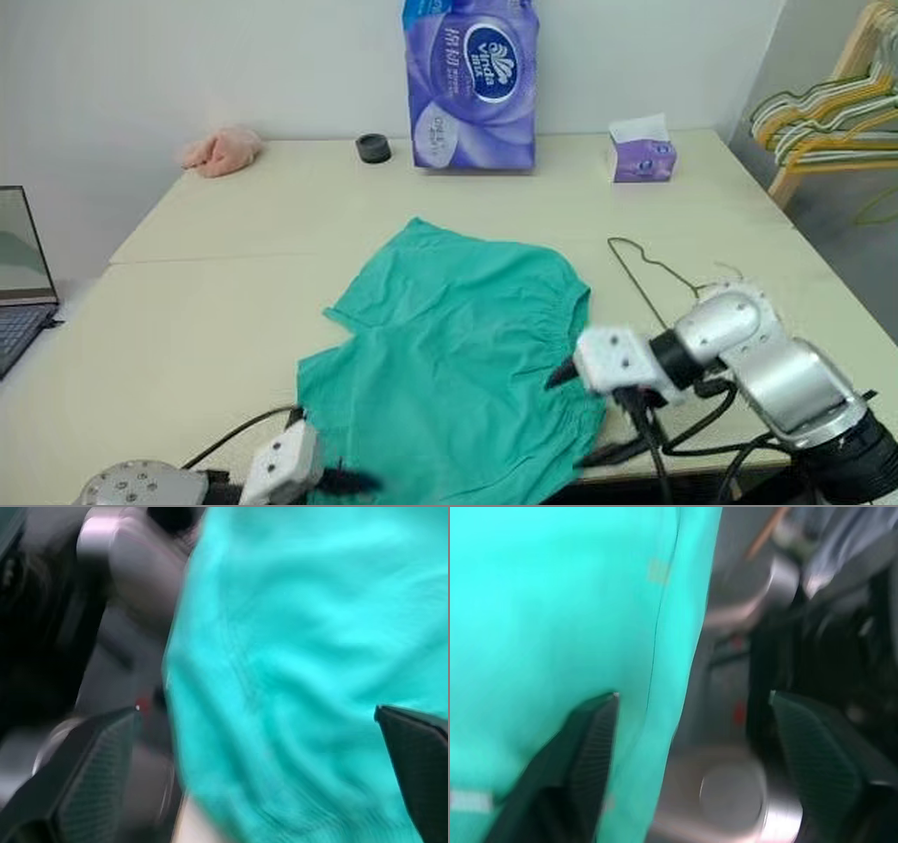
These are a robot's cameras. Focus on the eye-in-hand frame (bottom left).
Checking pixel (443, 764) against pixel (79, 542), the one with less depth is pixel (443, 764).
The estimated depth of pixel (165, 593) from the camera is 37 centimeters.
The distance between the lens and pixel (142, 517) is 33 centimeters.
In camera coordinates, pixel (423, 771) has a depth of 8 centimeters.
The camera sees pixel (423, 737) at a depth of 8 centimeters.
From the lens, pixel (90, 539) is about 31 centimeters away.
